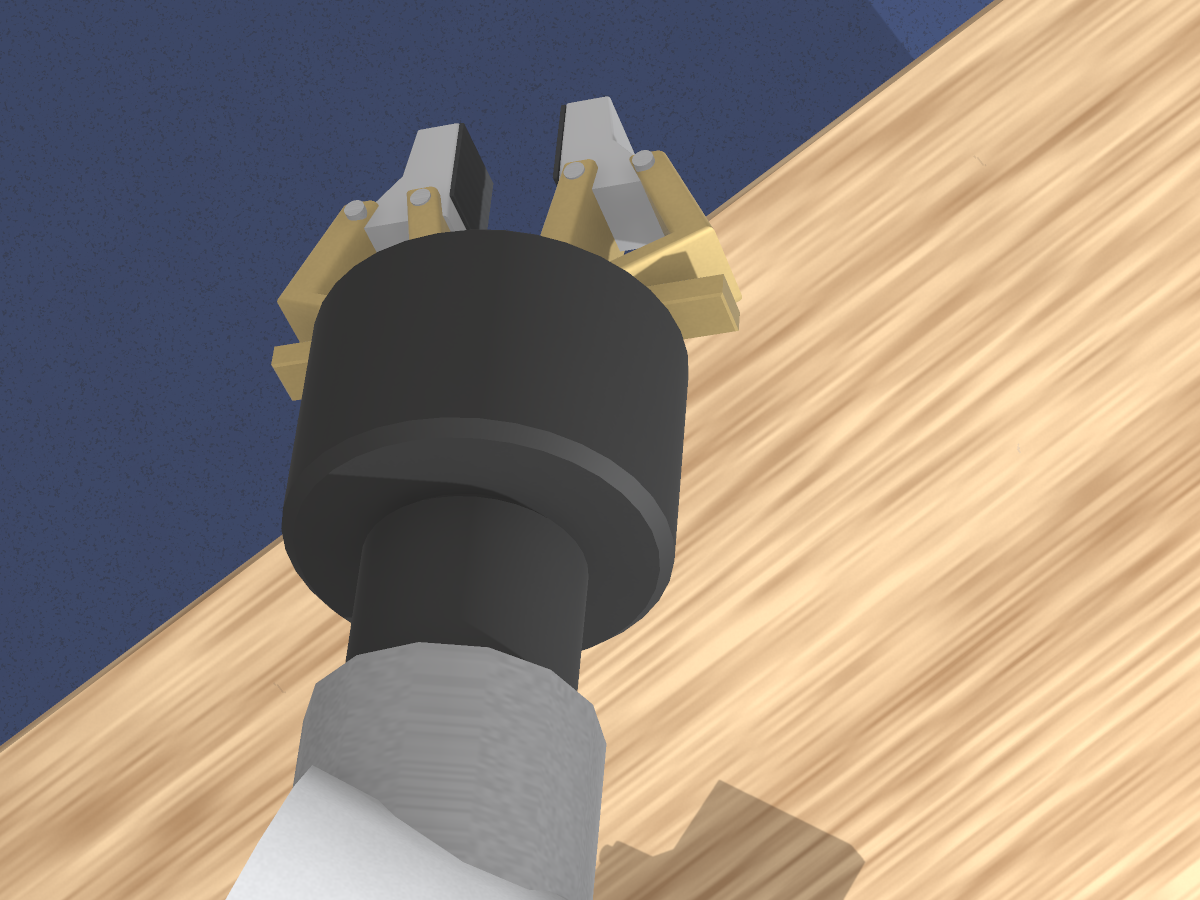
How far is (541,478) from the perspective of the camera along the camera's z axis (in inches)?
25.57

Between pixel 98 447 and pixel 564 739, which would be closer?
pixel 564 739

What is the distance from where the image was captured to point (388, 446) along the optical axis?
646 mm

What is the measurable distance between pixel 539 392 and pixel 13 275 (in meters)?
1.23

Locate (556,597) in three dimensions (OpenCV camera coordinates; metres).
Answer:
(-0.008, 0.028, 0.646)

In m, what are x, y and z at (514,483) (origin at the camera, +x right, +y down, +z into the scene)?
(-0.016, 0.006, 0.651)

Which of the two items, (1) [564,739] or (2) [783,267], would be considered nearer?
(1) [564,739]

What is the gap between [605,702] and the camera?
1096 mm

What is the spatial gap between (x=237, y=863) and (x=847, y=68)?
86.3 cm

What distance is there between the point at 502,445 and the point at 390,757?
0.226ft

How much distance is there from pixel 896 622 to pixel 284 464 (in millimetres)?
778

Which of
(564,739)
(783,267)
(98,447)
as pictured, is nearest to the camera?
(564,739)

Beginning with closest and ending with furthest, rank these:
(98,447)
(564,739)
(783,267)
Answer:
(564,739), (783,267), (98,447)

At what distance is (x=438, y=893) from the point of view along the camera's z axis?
579mm

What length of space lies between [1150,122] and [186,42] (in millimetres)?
846

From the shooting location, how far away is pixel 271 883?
0.57 m

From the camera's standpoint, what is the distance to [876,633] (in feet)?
3.60

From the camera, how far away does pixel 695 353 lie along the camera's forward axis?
1.10 metres

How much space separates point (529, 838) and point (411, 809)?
0.071 feet

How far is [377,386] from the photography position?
2.143 feet

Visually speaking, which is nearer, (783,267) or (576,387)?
(576,387)

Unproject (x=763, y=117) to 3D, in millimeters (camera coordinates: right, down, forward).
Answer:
(88, -179, 1843)

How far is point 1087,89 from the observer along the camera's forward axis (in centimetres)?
111.2
